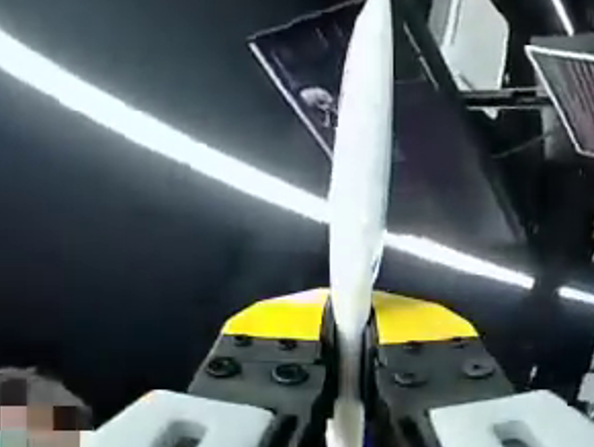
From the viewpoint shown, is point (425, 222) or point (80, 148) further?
point (80, 148)

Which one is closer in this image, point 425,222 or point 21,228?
point 425,222

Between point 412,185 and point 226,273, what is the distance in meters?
1.92

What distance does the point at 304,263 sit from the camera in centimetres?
288.2

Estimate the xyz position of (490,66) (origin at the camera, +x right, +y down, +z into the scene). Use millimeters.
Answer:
(1572, -1218, 3080)

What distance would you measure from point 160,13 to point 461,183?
1.94 meters

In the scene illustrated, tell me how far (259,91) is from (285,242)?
965 millimetres

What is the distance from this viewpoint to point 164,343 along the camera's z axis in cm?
253.2

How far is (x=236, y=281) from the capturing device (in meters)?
2.69

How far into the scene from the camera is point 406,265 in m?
3.21

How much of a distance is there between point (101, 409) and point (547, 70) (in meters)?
2.83

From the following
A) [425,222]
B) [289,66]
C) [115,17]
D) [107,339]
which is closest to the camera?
[289,66]

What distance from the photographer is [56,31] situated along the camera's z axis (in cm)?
177.0

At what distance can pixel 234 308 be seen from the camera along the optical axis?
2.73 metres

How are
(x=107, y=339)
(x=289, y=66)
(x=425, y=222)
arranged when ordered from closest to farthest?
1. (x=289, y=66)
2. (x=425, y=222)
3. (x=107, y=339)

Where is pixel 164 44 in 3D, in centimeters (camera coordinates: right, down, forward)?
(-73.4, -92.7, 211.3)

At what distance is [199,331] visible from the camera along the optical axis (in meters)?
2.64

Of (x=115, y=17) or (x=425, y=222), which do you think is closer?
(x=425, y=222)

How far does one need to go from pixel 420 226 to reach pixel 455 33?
7.866 feet

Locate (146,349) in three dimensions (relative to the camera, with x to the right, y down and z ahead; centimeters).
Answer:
(-91.2, 81.0, 247.5)

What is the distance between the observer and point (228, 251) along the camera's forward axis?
2.61m

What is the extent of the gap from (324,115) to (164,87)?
1607 millimetres

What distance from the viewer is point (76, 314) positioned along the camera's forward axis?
2210 mm
